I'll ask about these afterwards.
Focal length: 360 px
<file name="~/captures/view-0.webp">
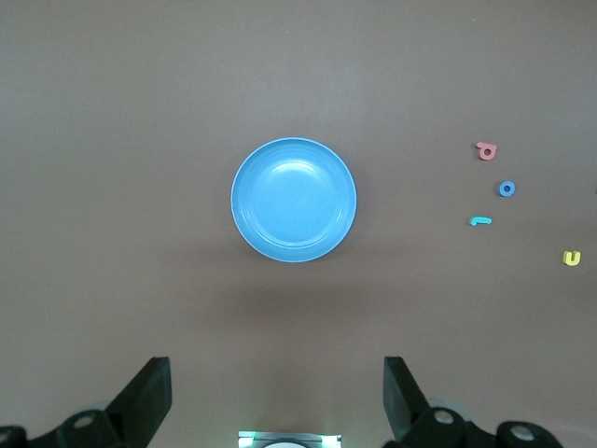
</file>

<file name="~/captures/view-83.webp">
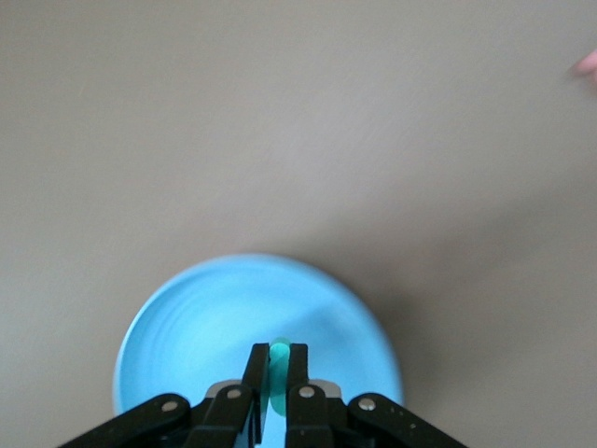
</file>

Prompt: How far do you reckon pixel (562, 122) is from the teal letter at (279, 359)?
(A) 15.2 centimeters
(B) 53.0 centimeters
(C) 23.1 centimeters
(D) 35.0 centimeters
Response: C

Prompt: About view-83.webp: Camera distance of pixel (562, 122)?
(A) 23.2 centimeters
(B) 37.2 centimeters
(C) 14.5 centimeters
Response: A

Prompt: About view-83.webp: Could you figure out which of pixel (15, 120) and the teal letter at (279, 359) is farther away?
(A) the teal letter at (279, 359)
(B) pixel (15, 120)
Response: B

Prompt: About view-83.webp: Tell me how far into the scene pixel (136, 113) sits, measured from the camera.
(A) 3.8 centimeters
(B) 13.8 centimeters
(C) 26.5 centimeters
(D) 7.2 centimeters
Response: C

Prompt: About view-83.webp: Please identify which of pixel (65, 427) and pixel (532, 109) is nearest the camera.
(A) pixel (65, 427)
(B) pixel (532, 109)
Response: B

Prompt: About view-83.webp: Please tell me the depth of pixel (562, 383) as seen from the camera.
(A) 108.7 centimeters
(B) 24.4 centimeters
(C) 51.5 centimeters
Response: B

